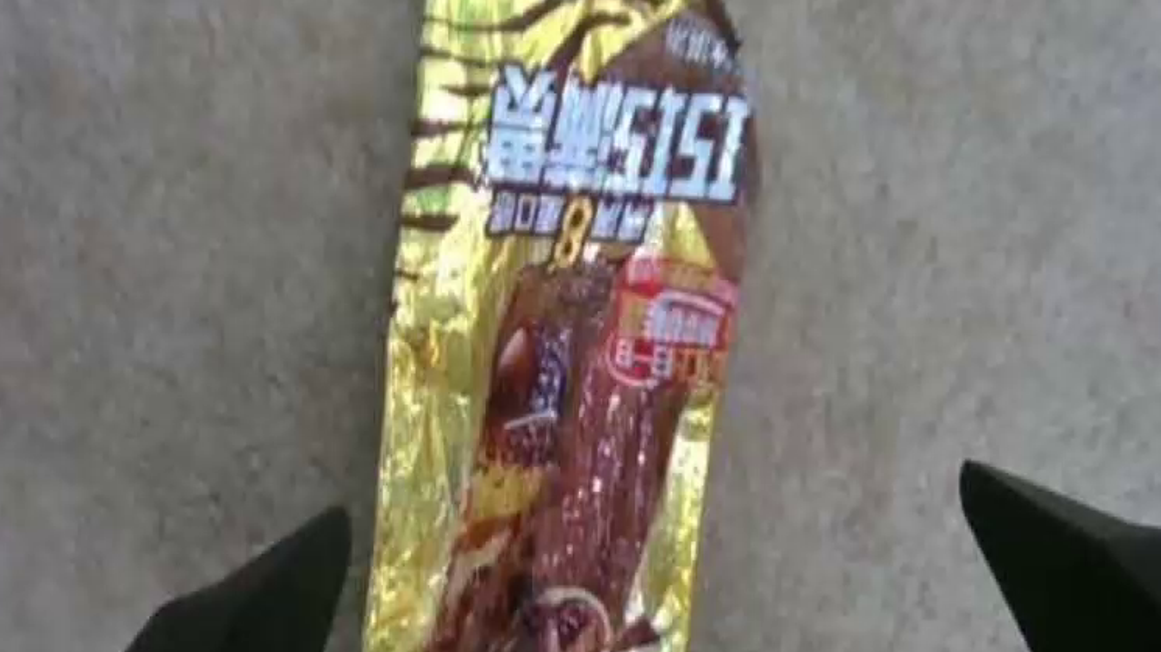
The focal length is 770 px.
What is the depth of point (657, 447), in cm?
14.8
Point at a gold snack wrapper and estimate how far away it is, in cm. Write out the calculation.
Pixel: (584, 162)
Edges: (383, 427), (707, 460)
Apparent span = √((707 − 383)² + (460 − 427)²) = 326 px
True span ≈ 6.2 cm
Depth = focal length × true span ÷ apparent span = 770 × 6.2 ÷ 326 = 14.6 cm
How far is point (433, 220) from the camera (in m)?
0.133
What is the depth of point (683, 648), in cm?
15.2
